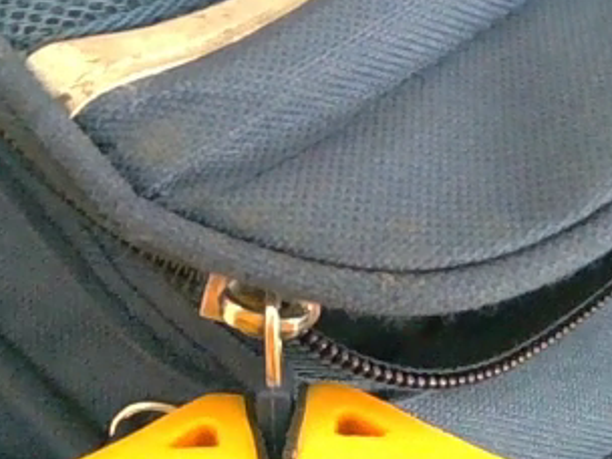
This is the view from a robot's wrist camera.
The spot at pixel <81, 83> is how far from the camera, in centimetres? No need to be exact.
8 cm.
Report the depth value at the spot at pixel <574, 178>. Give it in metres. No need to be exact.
0.09 m.
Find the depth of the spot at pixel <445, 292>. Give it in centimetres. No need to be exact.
8 cm.
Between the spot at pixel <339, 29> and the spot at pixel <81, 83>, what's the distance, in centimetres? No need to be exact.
3 cm.
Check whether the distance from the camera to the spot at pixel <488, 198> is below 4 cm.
No.
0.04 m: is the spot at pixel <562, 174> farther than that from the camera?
Yes.
